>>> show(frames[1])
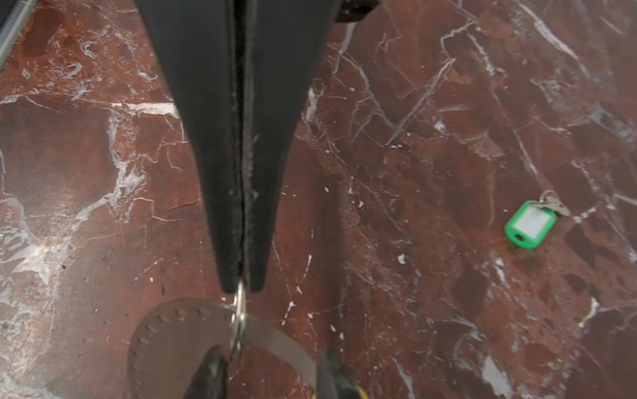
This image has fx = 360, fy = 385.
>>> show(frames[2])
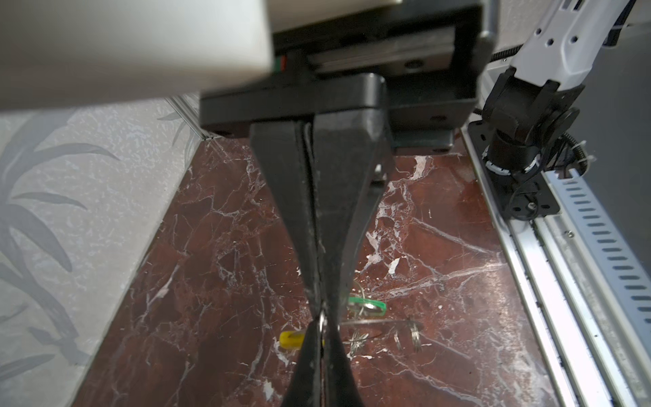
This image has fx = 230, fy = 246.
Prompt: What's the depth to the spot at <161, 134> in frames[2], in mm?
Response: 648 mm

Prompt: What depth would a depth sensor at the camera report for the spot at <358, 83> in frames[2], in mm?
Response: 67 mm

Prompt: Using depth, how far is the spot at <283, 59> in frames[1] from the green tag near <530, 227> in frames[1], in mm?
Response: 278 mm

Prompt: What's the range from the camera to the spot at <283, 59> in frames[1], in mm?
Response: 65 mm

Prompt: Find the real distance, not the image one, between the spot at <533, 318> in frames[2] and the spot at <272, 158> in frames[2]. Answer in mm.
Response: 367 mm

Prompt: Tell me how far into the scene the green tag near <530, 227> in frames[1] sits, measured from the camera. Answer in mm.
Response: 291 mm

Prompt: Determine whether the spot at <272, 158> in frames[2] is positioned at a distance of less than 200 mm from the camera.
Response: Yes

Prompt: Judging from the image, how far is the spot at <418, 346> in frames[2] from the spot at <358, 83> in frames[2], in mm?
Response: 318 mm

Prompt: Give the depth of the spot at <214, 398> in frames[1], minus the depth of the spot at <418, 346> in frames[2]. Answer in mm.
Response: -211 mm

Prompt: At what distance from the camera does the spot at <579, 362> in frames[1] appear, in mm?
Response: 263 mm

